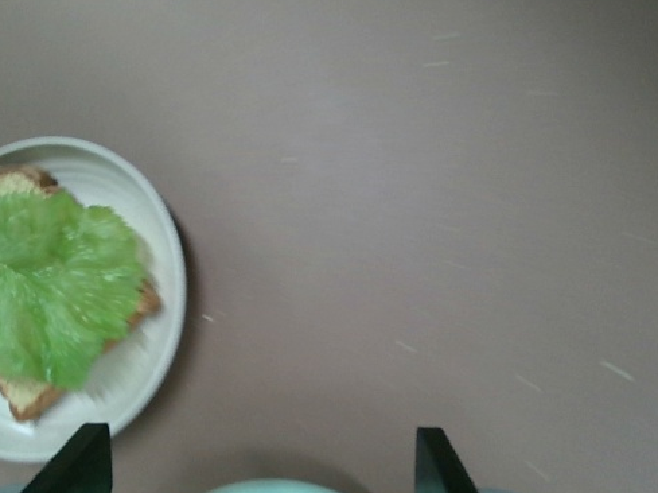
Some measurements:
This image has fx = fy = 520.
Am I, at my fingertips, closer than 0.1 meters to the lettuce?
No.
